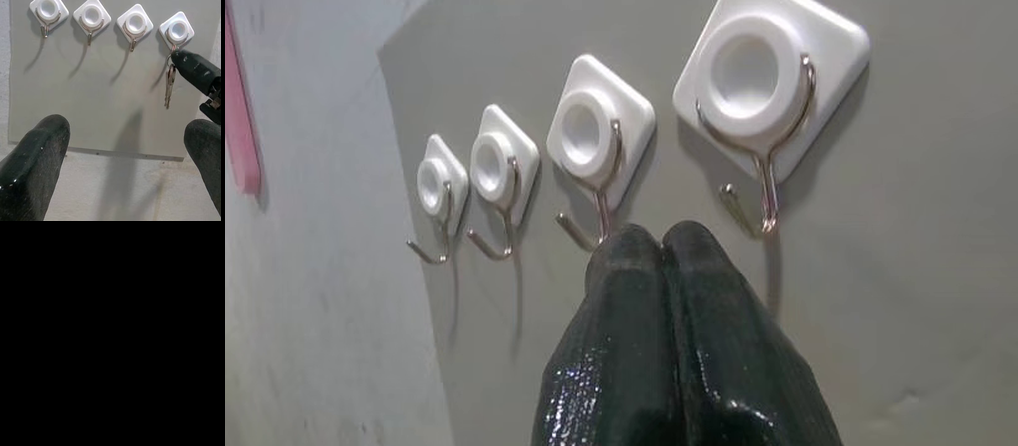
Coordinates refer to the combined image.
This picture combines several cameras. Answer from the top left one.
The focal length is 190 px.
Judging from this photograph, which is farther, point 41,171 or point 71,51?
point 71,51

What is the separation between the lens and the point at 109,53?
27.6cm

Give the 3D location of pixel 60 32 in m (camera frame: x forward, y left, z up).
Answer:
(0.265, 0.071, 0.110)

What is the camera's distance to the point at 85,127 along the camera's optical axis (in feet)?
0.985

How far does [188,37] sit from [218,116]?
148 millimetres

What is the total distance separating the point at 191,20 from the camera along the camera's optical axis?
0.894ft

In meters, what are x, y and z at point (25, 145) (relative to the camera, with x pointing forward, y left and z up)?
(0.067, 0.030, -0.012)

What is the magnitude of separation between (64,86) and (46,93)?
1.12 inches

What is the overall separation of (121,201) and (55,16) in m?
0.320

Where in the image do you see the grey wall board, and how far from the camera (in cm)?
(103, 106), 29.4 cm

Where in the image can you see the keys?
(168, 86)

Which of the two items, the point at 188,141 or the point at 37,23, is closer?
the point at 188,141

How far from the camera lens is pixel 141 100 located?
0.295m

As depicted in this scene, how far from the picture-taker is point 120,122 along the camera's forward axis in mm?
302

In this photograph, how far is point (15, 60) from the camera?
0.892 ft

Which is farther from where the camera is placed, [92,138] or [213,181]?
[92,138]

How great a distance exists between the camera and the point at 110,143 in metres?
0.310

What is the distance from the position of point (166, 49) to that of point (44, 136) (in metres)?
0.255

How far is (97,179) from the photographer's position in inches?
12.79
